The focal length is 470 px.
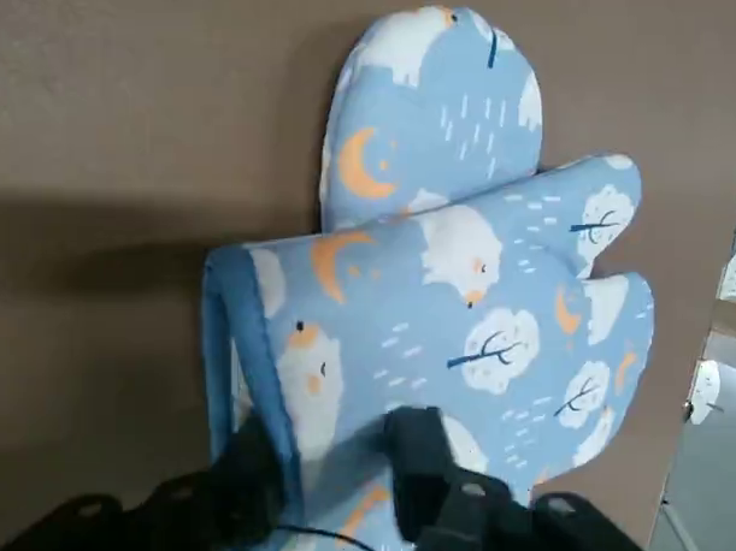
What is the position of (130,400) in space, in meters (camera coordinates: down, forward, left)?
(0.042, 0.157, 0.080)

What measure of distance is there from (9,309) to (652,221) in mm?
339

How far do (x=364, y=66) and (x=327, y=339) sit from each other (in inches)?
3.54

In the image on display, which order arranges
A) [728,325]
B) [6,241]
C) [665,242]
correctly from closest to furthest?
[6,241]
[665,242]
[728,325]

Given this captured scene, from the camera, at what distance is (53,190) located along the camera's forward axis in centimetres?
13.4

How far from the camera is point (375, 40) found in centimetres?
15.5

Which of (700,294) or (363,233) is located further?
(700,294)

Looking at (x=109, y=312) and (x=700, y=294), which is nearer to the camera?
(x=109, y=312)

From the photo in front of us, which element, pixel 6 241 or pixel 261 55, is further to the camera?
pixel 261 55

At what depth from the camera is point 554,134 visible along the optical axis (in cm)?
23.6

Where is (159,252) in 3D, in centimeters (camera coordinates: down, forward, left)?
(-0.8, 15.2, 6.8)

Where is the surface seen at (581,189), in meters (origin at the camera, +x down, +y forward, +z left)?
(-0.037, 0.200, -0.092)

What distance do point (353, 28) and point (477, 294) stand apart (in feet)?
0.35

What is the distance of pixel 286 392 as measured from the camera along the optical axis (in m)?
0.13

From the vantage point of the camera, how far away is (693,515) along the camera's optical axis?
252.8 centimetres

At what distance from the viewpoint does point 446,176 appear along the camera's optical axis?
0.590 feet

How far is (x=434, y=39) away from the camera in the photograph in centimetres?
16.3

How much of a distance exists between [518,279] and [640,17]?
0.18 meters

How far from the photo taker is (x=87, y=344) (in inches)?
5.79

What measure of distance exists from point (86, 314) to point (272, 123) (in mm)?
87

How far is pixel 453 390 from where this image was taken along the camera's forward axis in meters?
0.17

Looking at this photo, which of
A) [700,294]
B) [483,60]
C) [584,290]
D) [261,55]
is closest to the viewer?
[261,55]

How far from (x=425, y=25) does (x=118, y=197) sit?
4.55 inches
